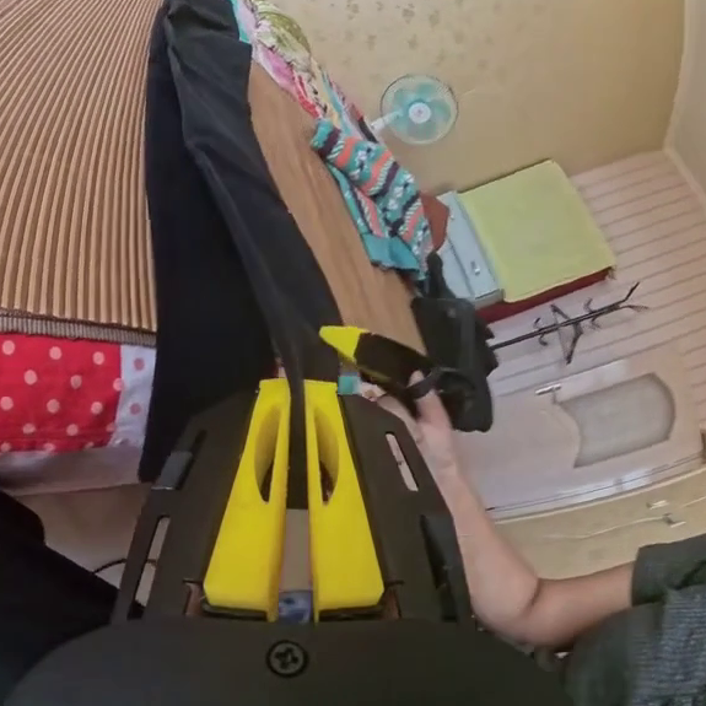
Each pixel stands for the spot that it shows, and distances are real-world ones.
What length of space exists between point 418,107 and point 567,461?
2534 mm

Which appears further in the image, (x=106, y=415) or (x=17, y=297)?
(x=106, y=415)

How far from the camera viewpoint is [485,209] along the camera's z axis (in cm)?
247.5

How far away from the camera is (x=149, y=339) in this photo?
0.729 ft

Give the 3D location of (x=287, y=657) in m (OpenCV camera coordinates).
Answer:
(-0.009, 0.050, 0.042)

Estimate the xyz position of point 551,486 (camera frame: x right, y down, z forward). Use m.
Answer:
(1.584, 0.983, 2.362)

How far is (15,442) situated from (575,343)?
2916 millimetres

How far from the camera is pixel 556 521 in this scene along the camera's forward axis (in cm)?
150.4

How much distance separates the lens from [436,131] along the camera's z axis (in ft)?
5.12

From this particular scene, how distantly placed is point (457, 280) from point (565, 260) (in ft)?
2.67

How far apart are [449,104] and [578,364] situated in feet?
6.47

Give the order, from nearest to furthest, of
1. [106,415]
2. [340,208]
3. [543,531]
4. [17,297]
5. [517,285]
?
1. [17,297]
2. [106,415]
3. [340,208]
4. [543,531]
5. [517,285]

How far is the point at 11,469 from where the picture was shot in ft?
0.50

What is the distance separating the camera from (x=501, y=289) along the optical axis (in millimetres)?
2321

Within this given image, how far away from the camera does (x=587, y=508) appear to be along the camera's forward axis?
1.50m

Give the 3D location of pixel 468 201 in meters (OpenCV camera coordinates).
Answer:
(0.913, -1.174, 2.533)

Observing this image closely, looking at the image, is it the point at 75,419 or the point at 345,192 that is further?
the point at 345,192

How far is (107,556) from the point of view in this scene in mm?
605

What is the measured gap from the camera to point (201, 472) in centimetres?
7.8

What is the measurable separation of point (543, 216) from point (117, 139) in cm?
274.4

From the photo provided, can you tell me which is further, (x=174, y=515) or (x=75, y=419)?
(x=75, y=419)

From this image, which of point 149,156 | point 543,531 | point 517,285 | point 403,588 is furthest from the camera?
point 517,285

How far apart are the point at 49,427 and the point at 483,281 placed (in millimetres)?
2528
